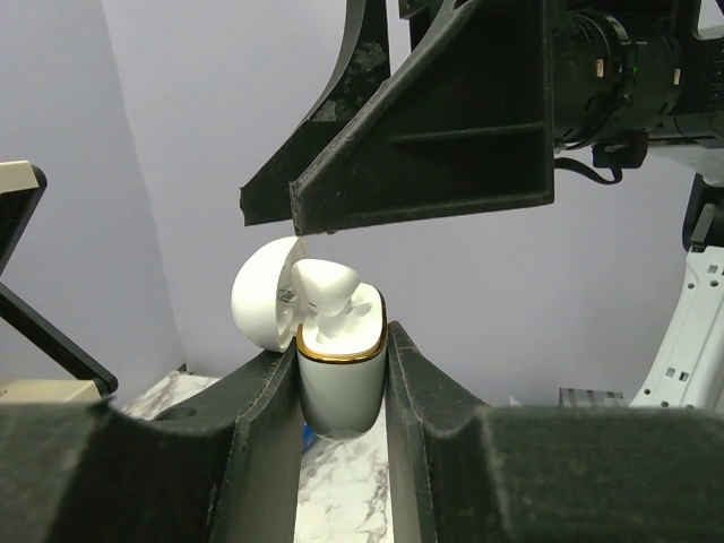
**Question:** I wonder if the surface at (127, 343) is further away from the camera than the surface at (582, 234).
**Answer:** yep

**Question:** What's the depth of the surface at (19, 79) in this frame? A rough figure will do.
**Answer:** 618 millimeters

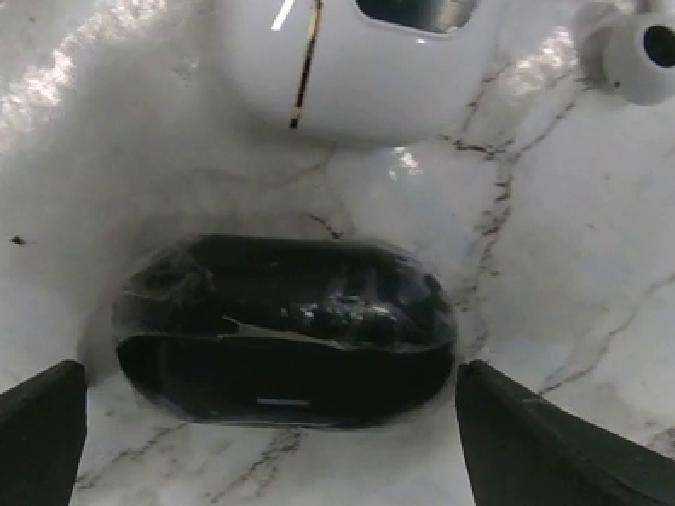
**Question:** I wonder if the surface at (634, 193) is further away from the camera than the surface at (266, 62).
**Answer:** yep

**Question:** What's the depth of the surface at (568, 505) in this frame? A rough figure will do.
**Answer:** 88 millimeters

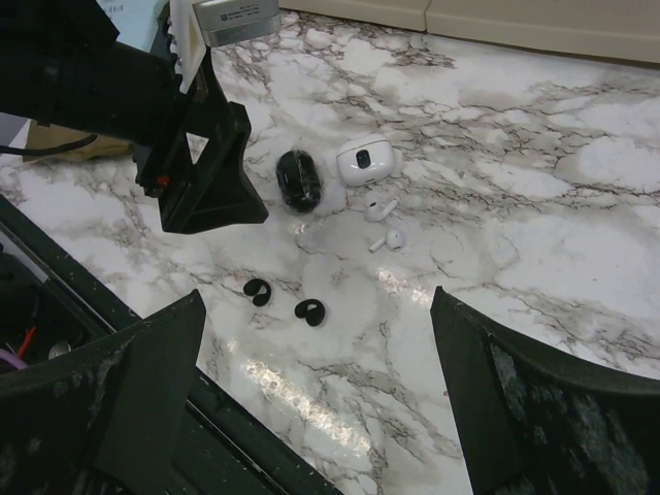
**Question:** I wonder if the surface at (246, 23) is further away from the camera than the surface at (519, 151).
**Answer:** nope

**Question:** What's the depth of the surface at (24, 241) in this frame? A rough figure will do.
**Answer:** 519 millimeters

